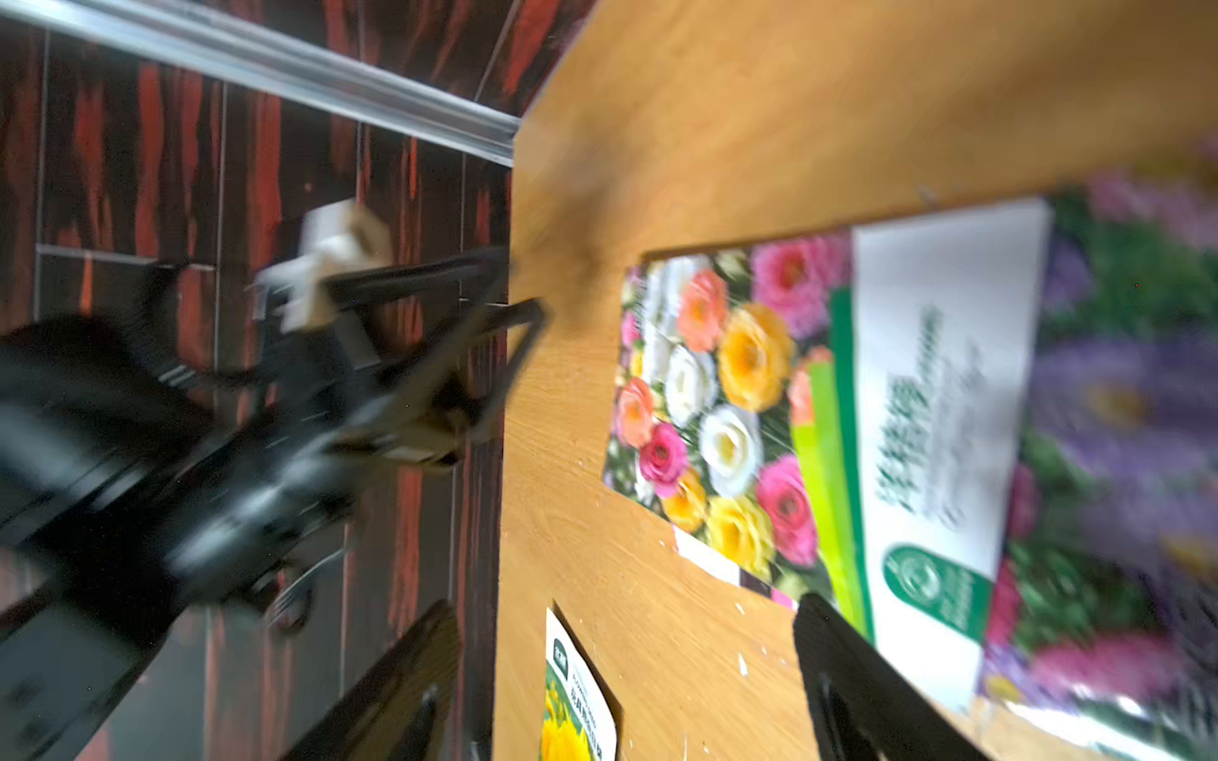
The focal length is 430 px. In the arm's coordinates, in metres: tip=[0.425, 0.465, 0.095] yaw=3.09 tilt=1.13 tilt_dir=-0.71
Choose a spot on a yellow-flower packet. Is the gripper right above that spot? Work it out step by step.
Yellow-flower packet: at (573, 699)
Going straight down, the gripper lands at: (844, 564)
Error right in the image ~ -0.211 m
Error up in the image ~ -0.138 m
Image right, in the arm's axes = (cos(yaw), sin(yaw)) = (cos(3.09), sin(3.09)) = (-0.999, 0.052)
Image up, in the arm's axes = (-sin(yaw), cos(yaw)) = (-0.052, -0.999)
Move = error right * image right + error up * image up = -0.211 * (-0.999, 0.052) + (-0.138) * (-0.052, -0.999) = (0.218, 0.127) m
Goal = tip + move = (0.425, 0.465) + (0.218, 0.127) = (0.643, 0.592) m
Distance to move = sqrt(0.218**2 + 0.127**2) = 0.252 m
Lined up (within 0.02 m)? 0.252 >= 0.02, so no
